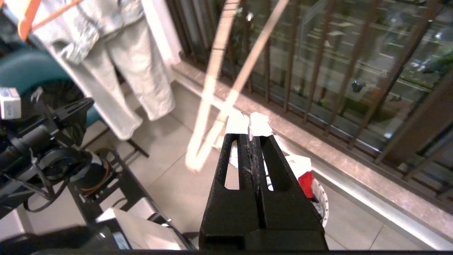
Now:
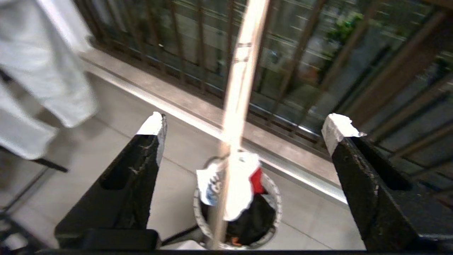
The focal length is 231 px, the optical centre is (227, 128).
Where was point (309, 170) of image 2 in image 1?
[366, 186]
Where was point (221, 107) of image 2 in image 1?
[282, 115]
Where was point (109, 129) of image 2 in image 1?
[184, 128]
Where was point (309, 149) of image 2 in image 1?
[369, 165]
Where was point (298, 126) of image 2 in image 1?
[356, 139]
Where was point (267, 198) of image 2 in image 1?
[316, 205]
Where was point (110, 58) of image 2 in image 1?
[193, 69]
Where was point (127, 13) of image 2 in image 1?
[210, 31]
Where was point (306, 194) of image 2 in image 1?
[364, 216]
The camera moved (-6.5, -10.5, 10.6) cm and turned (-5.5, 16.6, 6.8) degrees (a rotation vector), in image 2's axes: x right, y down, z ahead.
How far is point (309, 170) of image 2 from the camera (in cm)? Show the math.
In image 1: (366, 186)
Lens distortion: small
Corrected for the turn = (366, 186) rotated by (5.5, -16.6, -6.8) degrees = (289, 147)
Disparity in y = 147 - 170 = -23 px
Pixels from centre = 147 - 128 = 19 px
Depth = (focal length * move down - pixels from centre * move ahead) / disparity = (231 * (-10.5) - 19 * 10.6) / (-23) = (-2425.5 - 201.4) / (-23) = -2626.9 / (-23) = 114.2 cm
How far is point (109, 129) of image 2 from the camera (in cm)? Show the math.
In image 1: (184, 128)
Lens distortion: small
Corrected for the turn = (184, 128) rotated by (5.5, -16.6, -6.8) degrees = (107, 114)
Disparity in y = 114 - 129 = -15 px
Pixels from centre = 114 - 128 = -14 px
Depth = (focal length * move down - pixels from centre * move ahead) / disparity = (231 * (-10.5) - (-14) * 10.6) / (-15) = (-2425.5 - (-148.4)) / (-15) = -2277.1 / (-15) = 151.8 cm
